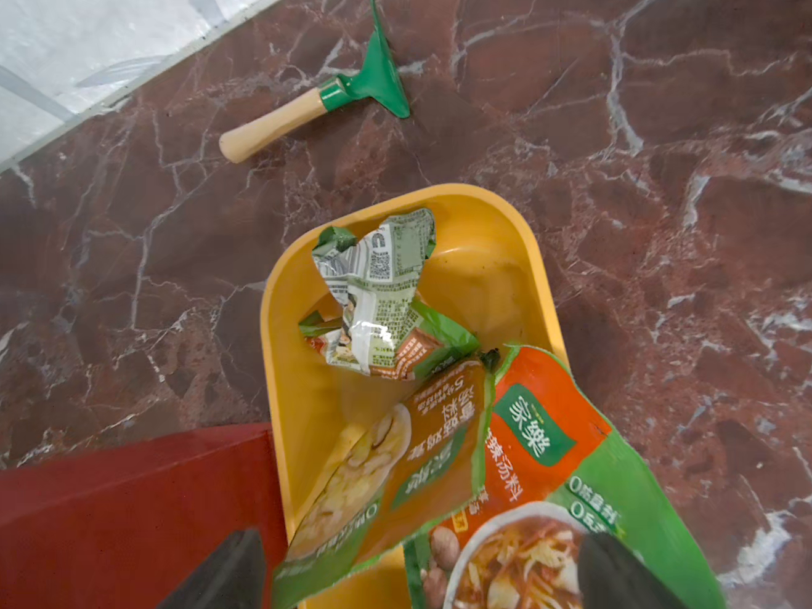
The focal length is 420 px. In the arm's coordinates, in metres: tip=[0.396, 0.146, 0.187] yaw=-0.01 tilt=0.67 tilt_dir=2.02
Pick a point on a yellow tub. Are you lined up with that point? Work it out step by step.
Yellow tub: at (485, 199)
Spot straight below the gripper: (462, 495)
Gap right in the image ≈ -0.003 m
Gap up in the image ≈ 0.119 m
Image right, in the arm's axes = (cos(yaw), sin(yaw)) = (cos(-0.01), sin(-0.01)) = (1.000, -0.010)
Image up, in the arm's axes = (-sin(yaw), cos(yaw)) = (0.010, 1.000)
Move = gap right · image right + gap up · image up = -0.003 · (1.000, -0.010) + 0.119 · (0.010, 1.000) = (-0.002, 0.119) m
Goal = tip + move = (0.396, 0.146) + (-0.002, 0.119) = (0.394, 0.265) m
Distance to move = √((-0.002)² + 0.119²) = 0.119 m
Lined up (within 0.02 m)? 0.119 ≥ 0.02, so no
